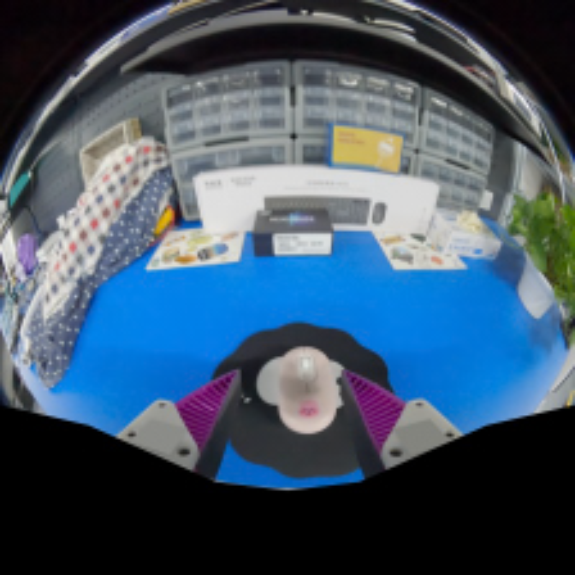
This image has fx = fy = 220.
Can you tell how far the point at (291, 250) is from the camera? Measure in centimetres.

41.2 centimetres.

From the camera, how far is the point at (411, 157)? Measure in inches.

15.9 inches.

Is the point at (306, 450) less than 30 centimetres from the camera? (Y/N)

Y.

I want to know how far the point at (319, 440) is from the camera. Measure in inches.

7.6 inches.

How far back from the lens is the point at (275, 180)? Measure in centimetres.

41.1 centimetres.

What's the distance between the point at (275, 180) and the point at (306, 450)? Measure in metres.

0.443 metres.

